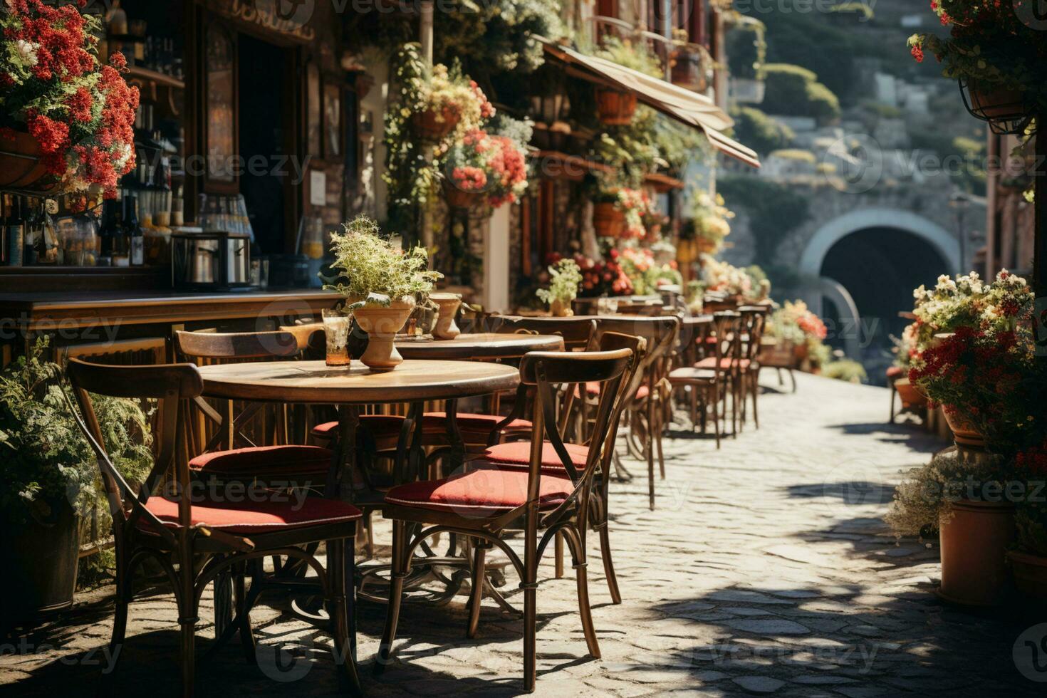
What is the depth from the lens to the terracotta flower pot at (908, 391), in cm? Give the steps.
Edge pixels: (895, 381), (926, 407)
Real span across the line of sight ≈ 38.9 cm
Span in the image = √((926 - 895)² + (407 - 381)²) = 40 px
Focal length ≈ 1160 px
Distance = focal length × real span / span in the image = 1160 × 38.9 / 40 = 1128.1 cm
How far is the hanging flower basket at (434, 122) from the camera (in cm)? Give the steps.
Edge pixels: (414, 118), (461, 118)
Real span across the line of sight ≈ 34.2 cm
Span in the image = 461 - 414 = 47 px
Distance = focal length × real span / span in the image = 1160 × 34.2 / 47 = 844.1 cm
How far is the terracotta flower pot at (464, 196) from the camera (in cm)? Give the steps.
Edge pixels: (442, 189), (480, 203)
Real span across the line of sight ≈ 30.9 cm
Span in the image = √((480 - 442)² + (203 - 189)²) = 40 px
Distance = focal length × real span / span in the image = 1160 × 30.9 / 40 = 896.1 cm
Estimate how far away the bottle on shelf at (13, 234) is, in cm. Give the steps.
Edge pixels: (12, 195), (12, 266)
Real span across the line of sight ≈ 31.8 cm
Span in the image = 266 - 195 = 71 px
Distance = focal length × real span / span in the image = 1160 × 31.8 / 71 = 519.5 cm
